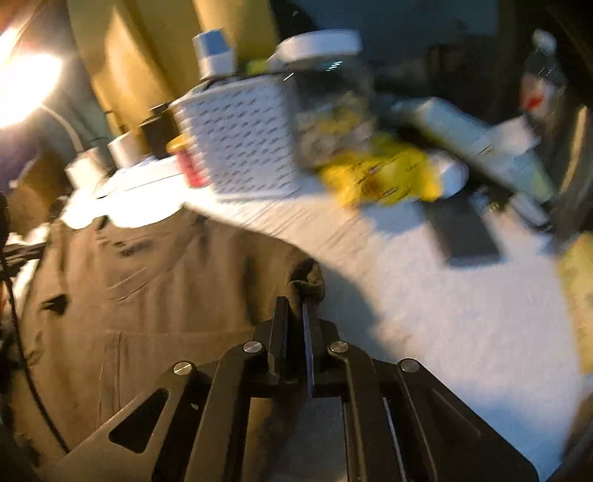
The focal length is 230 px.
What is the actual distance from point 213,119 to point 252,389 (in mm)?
187

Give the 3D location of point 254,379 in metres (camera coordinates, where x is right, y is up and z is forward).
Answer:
(-0.013, -0.045, 0.064)

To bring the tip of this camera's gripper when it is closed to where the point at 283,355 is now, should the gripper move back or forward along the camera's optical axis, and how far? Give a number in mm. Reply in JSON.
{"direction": "back", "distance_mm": 56}

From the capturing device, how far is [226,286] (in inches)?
5.99

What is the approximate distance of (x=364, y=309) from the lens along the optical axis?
0.440ft

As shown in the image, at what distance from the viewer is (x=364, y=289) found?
0.471 ft

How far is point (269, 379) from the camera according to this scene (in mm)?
65

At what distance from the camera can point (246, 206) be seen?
0.712 ft

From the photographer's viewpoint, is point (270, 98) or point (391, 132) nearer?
point (270, 98)

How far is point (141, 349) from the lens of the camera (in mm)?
123

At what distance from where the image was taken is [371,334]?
0.12 meters

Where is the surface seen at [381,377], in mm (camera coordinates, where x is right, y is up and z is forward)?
(30, -47, 64)

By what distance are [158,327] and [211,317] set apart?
4.5 centimetres

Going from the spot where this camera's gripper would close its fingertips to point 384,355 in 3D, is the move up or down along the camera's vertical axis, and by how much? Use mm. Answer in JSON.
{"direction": "down", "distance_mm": 29}

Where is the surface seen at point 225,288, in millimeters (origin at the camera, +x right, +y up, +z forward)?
(-47, -32, 151)

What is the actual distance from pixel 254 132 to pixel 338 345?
16.5cm

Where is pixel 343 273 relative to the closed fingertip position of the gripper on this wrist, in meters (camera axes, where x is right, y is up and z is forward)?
(0.033, 0.015, 0.025)

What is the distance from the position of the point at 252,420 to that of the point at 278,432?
1.6 centimetres

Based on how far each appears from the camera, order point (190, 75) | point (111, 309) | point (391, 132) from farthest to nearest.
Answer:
point (190, 75) → point (391, 132) → point (111, 309)

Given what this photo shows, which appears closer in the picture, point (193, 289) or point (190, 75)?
point (193, 289)

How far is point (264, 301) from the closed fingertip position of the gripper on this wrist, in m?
0.03

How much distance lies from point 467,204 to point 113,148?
0.48 metres

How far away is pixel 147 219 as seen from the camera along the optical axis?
9.18 inches

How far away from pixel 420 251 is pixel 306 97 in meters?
0.15

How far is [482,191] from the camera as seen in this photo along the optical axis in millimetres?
162

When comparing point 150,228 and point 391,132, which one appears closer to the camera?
point 391,132

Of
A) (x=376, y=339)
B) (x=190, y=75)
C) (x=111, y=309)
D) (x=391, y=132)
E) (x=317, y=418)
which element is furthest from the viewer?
(x=190, y=75)
